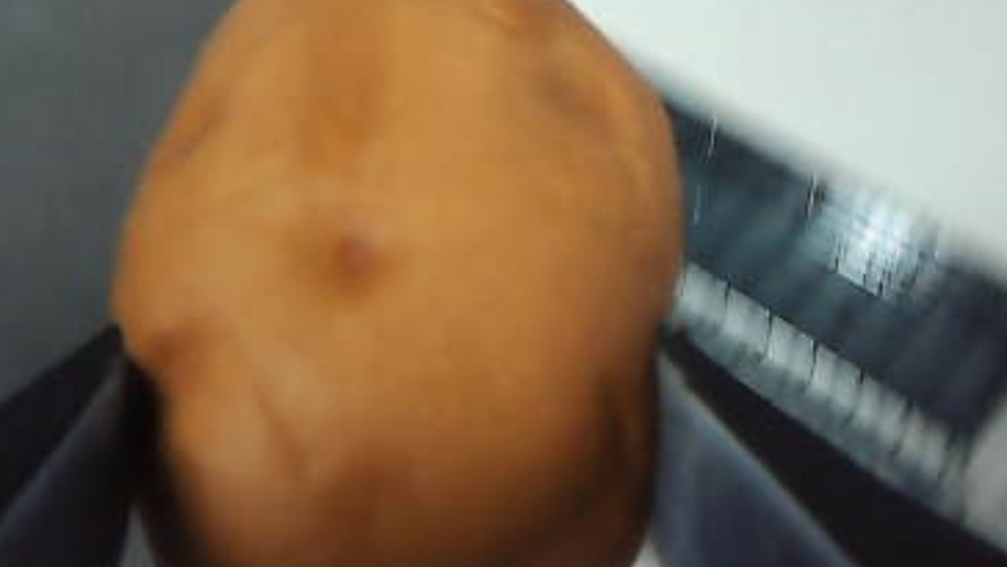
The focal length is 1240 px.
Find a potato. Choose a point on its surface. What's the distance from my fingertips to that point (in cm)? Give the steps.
Where the fingertips would meet: pixel (405, 355), depth ≈ 13.4 cm
Potato: pixel (399, 250), depth ≈ 10.8 cm
Ahead = object depth − fingertip depth = 10.8 − 13.4 = -2.6 cm
Right of the fingertips ≈ 0.0 cm
Down from the fingertips ≈ -1.4 cm
Distance = √(ahead² + right² + down²) = √((-2.6)² + 0.0² + (-1.4)²) = 3.0 cm
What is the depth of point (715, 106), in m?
0.52
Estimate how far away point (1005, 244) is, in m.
0.46
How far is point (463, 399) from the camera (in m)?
0.10
